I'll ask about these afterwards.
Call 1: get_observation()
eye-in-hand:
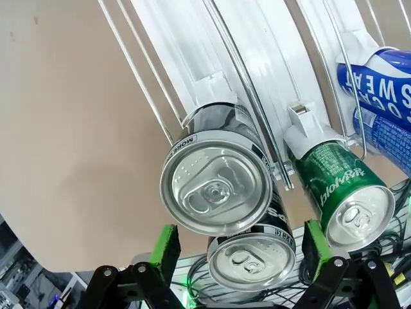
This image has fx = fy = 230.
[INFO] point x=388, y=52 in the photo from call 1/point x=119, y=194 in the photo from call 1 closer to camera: Point x=388, y=52 in the photo from call 1
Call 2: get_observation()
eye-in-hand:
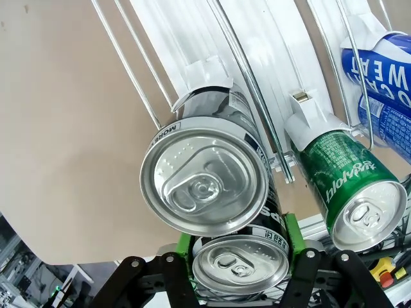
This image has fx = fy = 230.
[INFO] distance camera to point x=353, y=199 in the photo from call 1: 4.4 inches
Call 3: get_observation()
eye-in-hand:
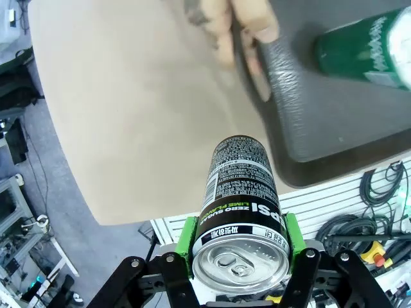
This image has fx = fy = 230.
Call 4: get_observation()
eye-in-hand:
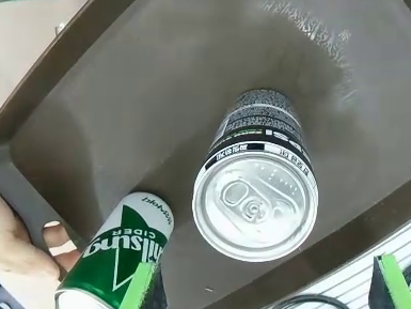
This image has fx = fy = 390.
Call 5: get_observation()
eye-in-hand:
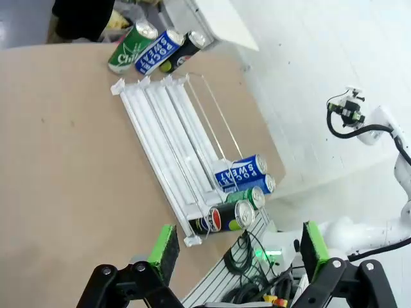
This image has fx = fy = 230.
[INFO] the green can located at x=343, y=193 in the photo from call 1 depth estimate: 4.5 inches
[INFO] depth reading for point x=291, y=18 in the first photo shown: 7.4 inches
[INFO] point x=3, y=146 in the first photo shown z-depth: 11.7 inches
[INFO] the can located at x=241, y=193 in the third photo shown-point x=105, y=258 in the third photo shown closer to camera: The can located at x=241, y=193 in the third photo shown
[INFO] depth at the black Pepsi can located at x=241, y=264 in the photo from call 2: 4.1 inches
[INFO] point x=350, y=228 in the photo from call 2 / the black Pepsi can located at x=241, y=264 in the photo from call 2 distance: 2.4 inches
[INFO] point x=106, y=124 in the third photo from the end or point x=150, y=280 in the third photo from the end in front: Point x=150, y=280 in the third photo from the end
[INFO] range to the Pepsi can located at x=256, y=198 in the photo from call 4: 6.6 inches
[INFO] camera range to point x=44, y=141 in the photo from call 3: 57.4 inches
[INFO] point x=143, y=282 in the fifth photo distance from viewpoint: 3.6 inches
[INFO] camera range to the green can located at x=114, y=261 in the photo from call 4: 9.6 inches
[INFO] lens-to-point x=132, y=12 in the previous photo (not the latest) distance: 11.1 inches
